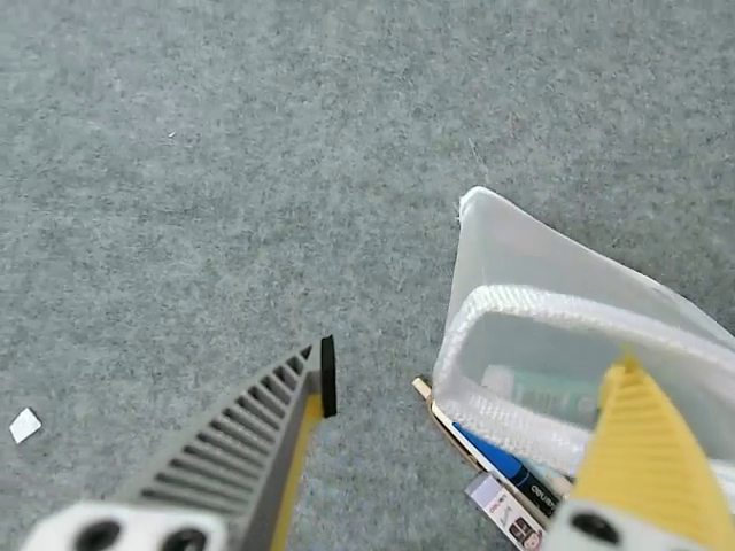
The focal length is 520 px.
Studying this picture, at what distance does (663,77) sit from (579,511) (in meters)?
0.35

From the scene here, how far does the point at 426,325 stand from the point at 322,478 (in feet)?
0.33

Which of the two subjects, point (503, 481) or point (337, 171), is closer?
point (503, 481)

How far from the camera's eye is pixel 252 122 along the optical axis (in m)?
0.32

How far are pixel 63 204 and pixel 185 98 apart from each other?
0.312ft

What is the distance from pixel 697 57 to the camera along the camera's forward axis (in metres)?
0.34

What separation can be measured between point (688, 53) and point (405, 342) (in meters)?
0.27

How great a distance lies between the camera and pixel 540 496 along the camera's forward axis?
26.1 centimetres

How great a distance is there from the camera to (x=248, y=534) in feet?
0.24

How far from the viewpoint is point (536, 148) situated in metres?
0.32

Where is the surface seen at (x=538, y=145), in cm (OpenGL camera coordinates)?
(11.2, 7.6, -32.2)

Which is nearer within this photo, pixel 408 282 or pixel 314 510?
pixel 314 510

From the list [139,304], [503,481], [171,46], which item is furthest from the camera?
[171,46]

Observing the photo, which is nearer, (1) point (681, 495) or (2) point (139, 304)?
(1) point (681, 495)

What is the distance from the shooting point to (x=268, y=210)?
0.31 metres

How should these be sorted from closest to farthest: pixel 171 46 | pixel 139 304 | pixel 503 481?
1. pixel 503 481
2. pixel 139 304
3. pixel 171 46

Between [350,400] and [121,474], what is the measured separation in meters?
0.12

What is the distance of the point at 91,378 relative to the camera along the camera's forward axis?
0.28 meters

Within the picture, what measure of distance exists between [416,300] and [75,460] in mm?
200

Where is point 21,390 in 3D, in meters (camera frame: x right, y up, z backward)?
(-0.179, -0.065, -0.281)

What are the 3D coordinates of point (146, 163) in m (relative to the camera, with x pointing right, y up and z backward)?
(-0.124, 0.062, -0.311)

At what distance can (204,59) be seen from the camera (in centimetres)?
32.8

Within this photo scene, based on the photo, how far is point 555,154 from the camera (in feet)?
1.05
